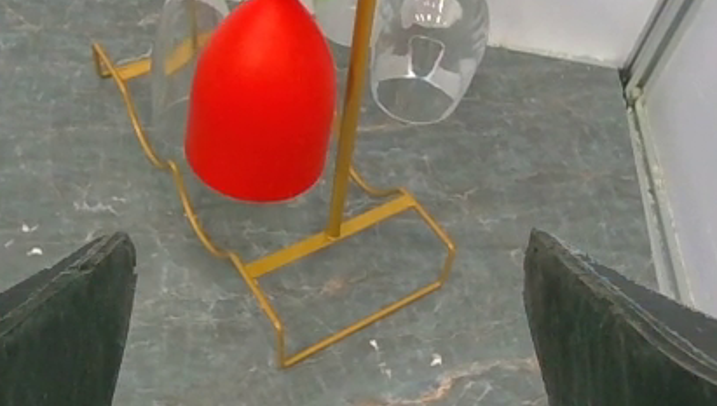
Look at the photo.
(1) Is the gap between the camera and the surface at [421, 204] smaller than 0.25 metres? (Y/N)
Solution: N
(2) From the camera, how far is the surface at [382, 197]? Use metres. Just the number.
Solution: 0.653
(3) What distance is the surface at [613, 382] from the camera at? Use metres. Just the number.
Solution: 0.105
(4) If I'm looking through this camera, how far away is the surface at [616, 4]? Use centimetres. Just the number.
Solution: 78.4
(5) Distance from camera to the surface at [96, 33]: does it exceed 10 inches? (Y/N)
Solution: Y
